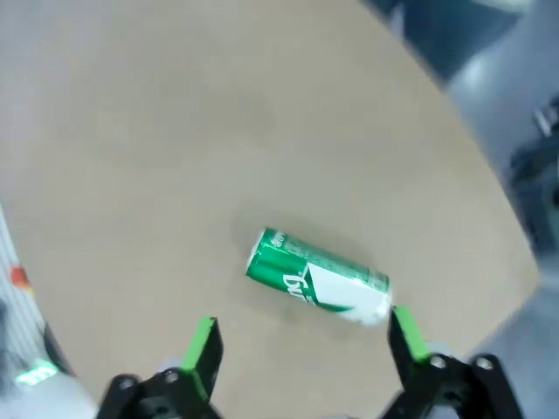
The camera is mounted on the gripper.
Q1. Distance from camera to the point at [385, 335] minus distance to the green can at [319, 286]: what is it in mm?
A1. about 89 millimeters

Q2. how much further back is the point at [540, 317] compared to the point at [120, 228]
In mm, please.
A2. about 509 millimeters

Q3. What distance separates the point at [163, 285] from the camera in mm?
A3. about 343 millimeters

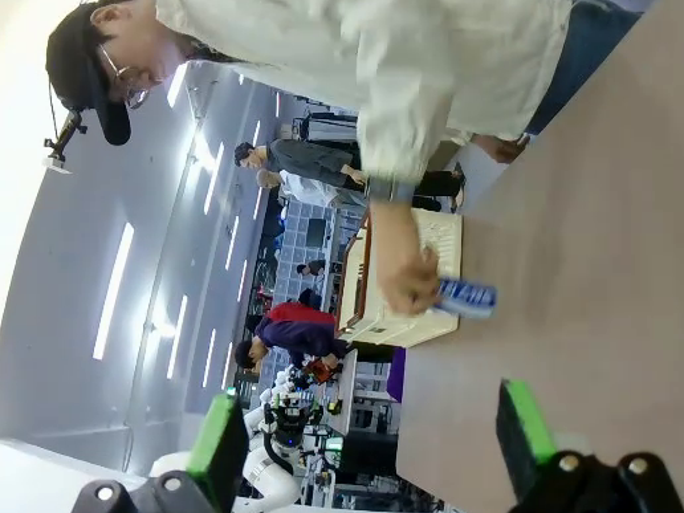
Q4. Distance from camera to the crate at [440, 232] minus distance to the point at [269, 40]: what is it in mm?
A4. about 437 millimeters

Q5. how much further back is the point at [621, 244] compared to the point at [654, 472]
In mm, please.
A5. about 401 millimeters

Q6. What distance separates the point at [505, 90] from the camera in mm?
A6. about 687 millimeters

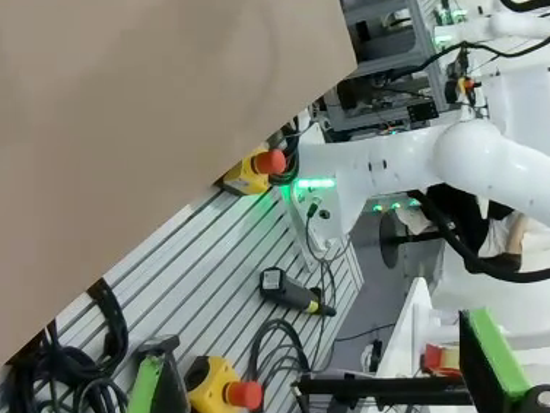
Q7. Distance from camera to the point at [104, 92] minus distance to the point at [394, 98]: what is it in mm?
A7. about -2310 millimeters

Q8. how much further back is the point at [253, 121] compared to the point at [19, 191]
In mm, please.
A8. about 296 millimeters

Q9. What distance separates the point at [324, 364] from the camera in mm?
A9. about 1059 millimeters

